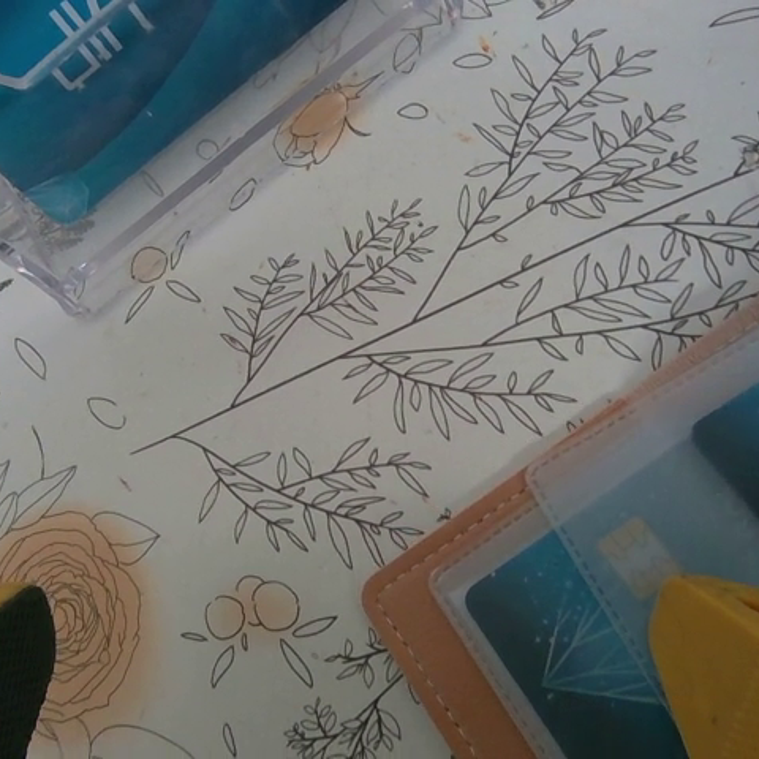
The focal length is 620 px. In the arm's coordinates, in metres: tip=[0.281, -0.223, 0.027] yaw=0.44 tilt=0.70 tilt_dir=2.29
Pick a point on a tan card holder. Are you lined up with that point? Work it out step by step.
Tan card holder: at (426, 612)
Where the gripper would land if lowered vertically: (375, 596)
Gap right in the picture ≈ 0.010 m
Gap up in the picture ≈ -0.002 m
Picture right, in the arm's axes = (cos(yaw), sin(yaw)) = (cos(0.44), sin(0.44)) = (0.905, 0.426)
Picture up, in the arm's axes = (-sin(yaw), cos(yaw)) = (-0.426, 0.905)
Move = gap right · picture right + gap up · picture up = 0.010 · (0.905, 0.426) + (-0.002) · (-0.426, 0.905) = (0.010, 0.002) m
Goal = tip + move = (0.281, -0.223) + (0.010, 0.002) = (0.291, -0.221) m
Distance to move = √(0.010² + 0.002²) = 0.010 m
Lined up (within 0.02 m)? 0.010 < 0.02, so yes
